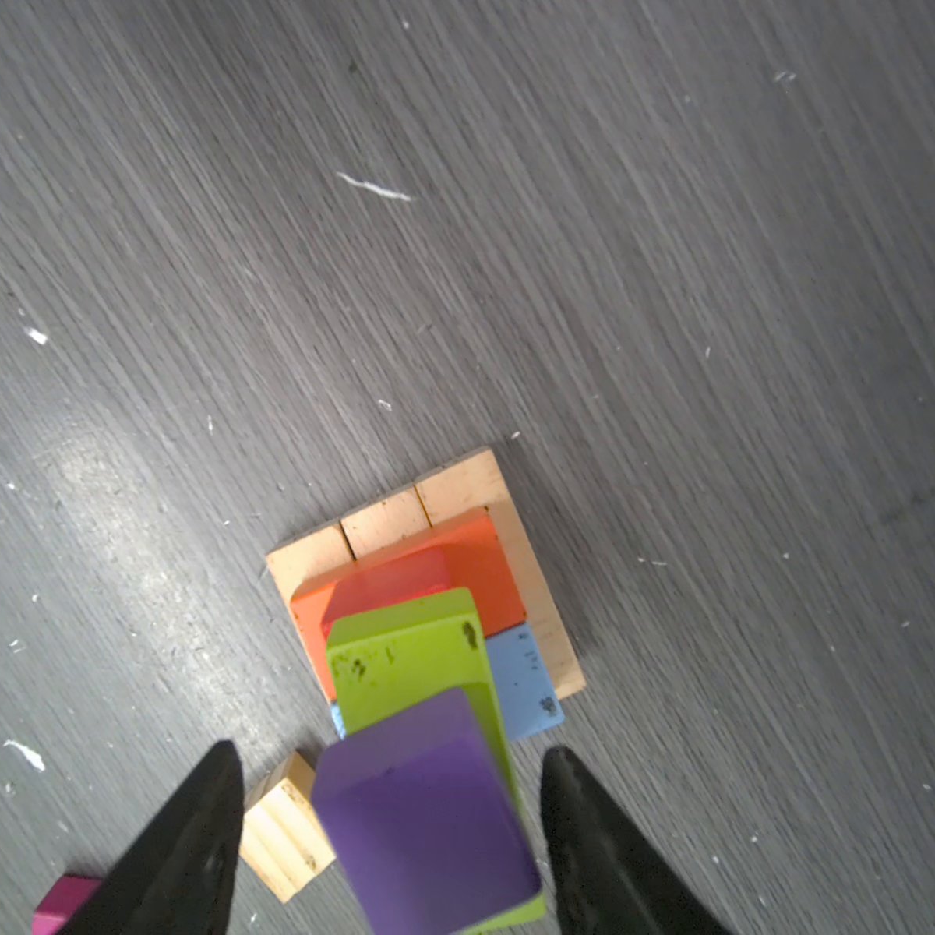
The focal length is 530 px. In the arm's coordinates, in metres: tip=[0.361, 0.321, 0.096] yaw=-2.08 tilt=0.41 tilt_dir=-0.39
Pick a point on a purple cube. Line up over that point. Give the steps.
Purple cube: pixel (411, 800)
Where the gripper would land: (389, 769)
Error right in the image: about 0.004 m
Error up in the image: about 0.001 m
Image right, in the arm's axes = (cos(yaw), sin(yaw)) = (cos(-2.08), sin(-2.08)) = (-0.487, -0.873)
Image up, in the arm's axes = (-sin(yaw), cos(yaw)) = (0.873, -0.487)
Move = error right * image right + error up * image up = 0.004 * (-0.487, -0.873) + 0.001 * (0.873, -0.487) = (-0.001, -0.004) m
Target = tip + move = (0.361, 0.321) + (-0.001, -0.004) = (0.360, 0.317) m
Length of the move = sqrt((-0.001)^2 + (-0.004)^2) = 0.004 m
Lined up before moving (within 0.02 m)? 0.004 < 0.02, so yes
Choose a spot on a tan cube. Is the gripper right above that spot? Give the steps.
Tan cube: pixel (287, 852)
Where the gripper would land: (389, 769)
Error right in the image: about -0.036 m
Error up in the image: about -0.068 m
Image right, in the arm's axes = (cos(yaw), sin(yaw)) = (cos(-2.08), sin(-2.08)) = (-0.487, -0.873)
Image up, in the arm's axes = (-sin(yaw), cos(yaw)) = (0.873, -0.487)
Move = error right * image right + error up * image up = -0.036 * (-0.487, -0.873) + (-0.068) * (0.873, -0.487) = (-0.042, 0.065) m
Target = tip + move = (0.361, 0.321) + (-0.042, 0.065) = (0.319, 0.386) m
Length of the move = sqrt((-0.042)^2 + 0.065^2) = 0.077 m
Lined up (within 0.02 m)? 0.077 >= 0.02, so no
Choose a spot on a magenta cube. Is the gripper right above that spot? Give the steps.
Magenta cube: pixel (63, 897)
Where the gripper would land: (389, 769)
Error right in the image: about -0.115 m
Error up in the image: about -0.090 m
Image right, in the arm's axes = (cos(yaw), sin(yaw)) = (cos(-2.08), sin(-2.08)) = (-0.487, -0.873)
Image up, in the arm's axes = (-sin(yaw), cos(yaw)) = (0.873, -0.487)
Move = error right * image right + error up * image up = -0.115 * (-0.487, -0.873) + (-0.090) * (0.873, -0.487) = (-0.023, 0.144) m
Target = tip + move = (0.361, 0.321) + (-0.023, 0.144) = (0.338, 0.465) m
Length of the move = sqrt((-0.023)^2 + 0.144^2) = 0.146 m
Lined up (within 0.02 m)? 0.146 >= 0.02, so no
